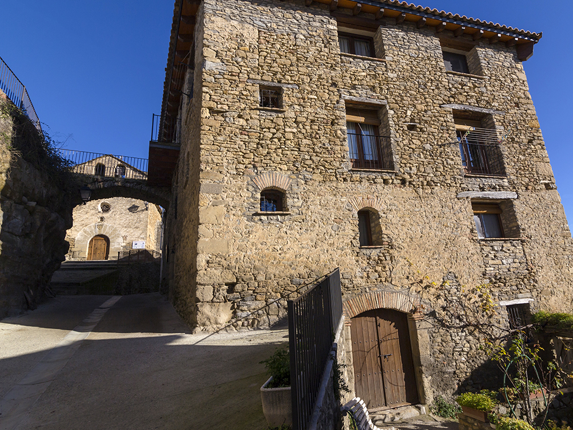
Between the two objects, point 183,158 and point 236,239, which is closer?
point 236,239

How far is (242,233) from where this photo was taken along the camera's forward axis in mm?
7445

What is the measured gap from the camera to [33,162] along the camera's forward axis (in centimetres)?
1024

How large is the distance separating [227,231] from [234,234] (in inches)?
6.2

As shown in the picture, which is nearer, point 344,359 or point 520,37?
point 344,359

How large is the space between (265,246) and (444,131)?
608 centimetres

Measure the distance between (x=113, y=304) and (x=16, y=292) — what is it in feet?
11.8

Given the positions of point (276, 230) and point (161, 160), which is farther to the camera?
point (161, 160)

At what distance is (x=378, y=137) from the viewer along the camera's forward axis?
30.0ft

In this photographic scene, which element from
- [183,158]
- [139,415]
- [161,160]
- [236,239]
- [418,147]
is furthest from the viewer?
[161,160]

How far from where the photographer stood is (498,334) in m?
8.09

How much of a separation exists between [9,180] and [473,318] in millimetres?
11841

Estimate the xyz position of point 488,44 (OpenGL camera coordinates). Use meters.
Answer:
(6.79, 5.74, -10.61)

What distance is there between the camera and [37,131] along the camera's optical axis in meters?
10.9

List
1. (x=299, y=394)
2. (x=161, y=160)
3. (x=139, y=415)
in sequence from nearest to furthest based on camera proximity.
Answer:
(x=299, y=394), (x=139, y=415), (x=161, y=160)

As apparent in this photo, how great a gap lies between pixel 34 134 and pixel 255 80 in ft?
22.1

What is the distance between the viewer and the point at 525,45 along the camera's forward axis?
10730 millimetres

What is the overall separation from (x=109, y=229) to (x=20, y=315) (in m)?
17.5

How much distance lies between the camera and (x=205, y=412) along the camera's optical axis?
403 cm

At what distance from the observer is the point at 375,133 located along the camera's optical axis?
929cm

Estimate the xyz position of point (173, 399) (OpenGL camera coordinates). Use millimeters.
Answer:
(-1331, -2210, -4414)

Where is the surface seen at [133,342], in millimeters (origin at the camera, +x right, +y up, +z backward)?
(-2800, -2362, -6884)

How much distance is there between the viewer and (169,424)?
12.7ft
